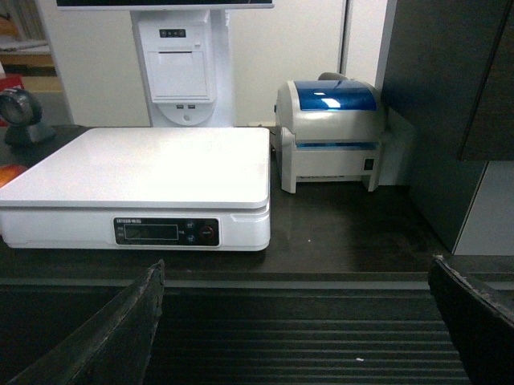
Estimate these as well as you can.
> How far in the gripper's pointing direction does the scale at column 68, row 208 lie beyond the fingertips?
25.9 cm
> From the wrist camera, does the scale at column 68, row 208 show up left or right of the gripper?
Left
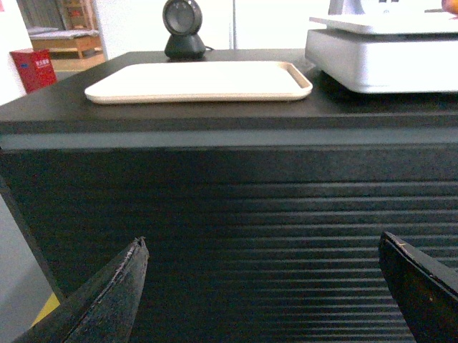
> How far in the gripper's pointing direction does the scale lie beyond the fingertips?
26.3 cm
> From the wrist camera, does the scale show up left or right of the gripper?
Right
